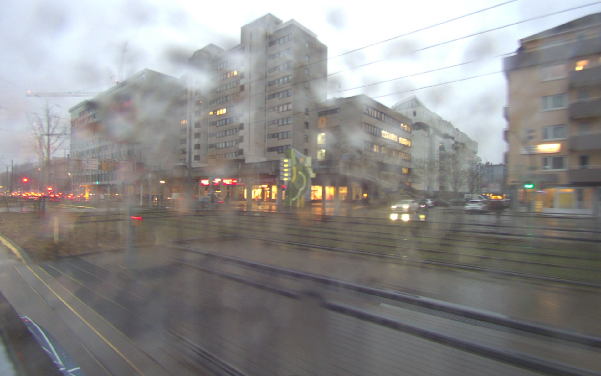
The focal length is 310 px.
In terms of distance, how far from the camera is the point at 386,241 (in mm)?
10534

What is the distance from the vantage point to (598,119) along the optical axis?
26725mm

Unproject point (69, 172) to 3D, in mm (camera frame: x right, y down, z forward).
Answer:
(-36632, -2286, 50565)

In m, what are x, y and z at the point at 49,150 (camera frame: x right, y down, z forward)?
(-12.63, -1.83, 16.02)

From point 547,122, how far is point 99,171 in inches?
2442

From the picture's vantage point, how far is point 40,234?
33.0 ft

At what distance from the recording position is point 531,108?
1170 inches

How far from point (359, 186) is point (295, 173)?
63.0 feet

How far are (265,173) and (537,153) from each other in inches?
1305

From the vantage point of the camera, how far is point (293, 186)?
147 ft

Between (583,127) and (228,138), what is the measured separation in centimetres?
6407

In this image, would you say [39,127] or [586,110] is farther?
[586,110]

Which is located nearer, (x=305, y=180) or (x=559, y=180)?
(x=559, y=180)

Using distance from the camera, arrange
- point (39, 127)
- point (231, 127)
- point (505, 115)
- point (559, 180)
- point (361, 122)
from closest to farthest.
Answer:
point (39, 127), point (559, 180), point (505, 115), point (361, 122), point (231, 127)

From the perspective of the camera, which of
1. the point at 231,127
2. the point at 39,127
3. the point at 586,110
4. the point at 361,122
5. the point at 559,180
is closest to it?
the point at 39,127

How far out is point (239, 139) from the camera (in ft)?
239

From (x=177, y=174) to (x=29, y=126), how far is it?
51318mm

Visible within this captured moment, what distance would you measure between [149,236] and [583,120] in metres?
35.3

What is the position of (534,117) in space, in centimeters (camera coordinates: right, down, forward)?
(2259, -635, 2957)

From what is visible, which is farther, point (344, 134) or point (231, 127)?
point (231, 127)

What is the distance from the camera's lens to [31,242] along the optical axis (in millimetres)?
8650

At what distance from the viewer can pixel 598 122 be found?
2671 cm

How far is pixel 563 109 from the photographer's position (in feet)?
92.6
